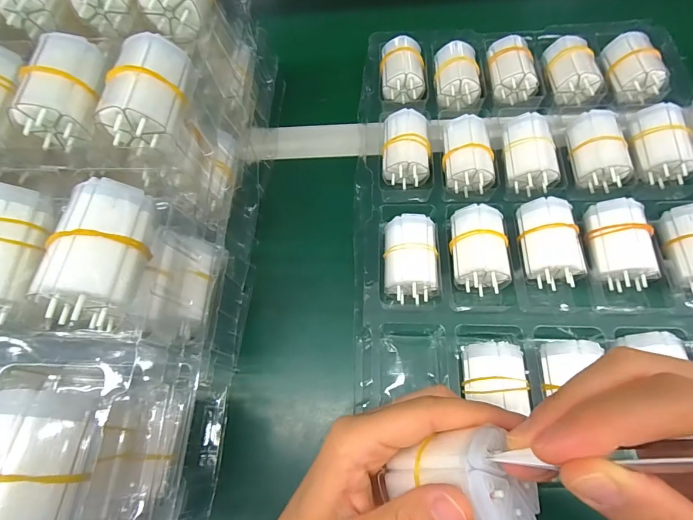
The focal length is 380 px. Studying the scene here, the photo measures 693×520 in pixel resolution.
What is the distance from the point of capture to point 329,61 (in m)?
0.420

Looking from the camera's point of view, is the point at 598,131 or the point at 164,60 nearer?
the point at 164,60

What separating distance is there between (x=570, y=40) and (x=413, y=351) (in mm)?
321

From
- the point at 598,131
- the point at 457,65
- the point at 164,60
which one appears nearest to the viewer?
the point at 164,60

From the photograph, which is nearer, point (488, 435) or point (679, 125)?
point (488, 435)

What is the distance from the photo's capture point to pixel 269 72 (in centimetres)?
35.0

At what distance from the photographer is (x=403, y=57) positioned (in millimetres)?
361

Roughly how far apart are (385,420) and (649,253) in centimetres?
23.2

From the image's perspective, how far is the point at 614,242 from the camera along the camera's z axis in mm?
272

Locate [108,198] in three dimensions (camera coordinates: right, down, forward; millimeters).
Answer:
(-109, -28, 175)

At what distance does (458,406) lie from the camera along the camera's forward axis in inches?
6.71

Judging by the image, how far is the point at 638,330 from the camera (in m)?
0.257

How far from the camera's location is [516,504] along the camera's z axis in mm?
144

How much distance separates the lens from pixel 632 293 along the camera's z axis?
0.283 metres

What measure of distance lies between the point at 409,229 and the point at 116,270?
0.625 ft

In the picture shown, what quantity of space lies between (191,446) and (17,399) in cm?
11.8

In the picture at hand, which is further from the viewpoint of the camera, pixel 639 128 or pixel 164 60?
pixel 639 128

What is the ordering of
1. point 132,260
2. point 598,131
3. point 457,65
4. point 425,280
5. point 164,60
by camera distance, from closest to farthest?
1. point 132,260
2. point 164,60
3. point 425,280
4. point 598,131
5. point 457,65

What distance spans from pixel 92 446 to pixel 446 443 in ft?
0.504

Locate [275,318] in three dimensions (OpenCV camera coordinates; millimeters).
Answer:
(-57, 47, 305)

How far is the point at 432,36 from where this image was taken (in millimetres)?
385

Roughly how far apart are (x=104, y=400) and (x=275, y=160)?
0.250m

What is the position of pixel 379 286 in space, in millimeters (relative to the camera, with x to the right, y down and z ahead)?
(24, 20, 281)
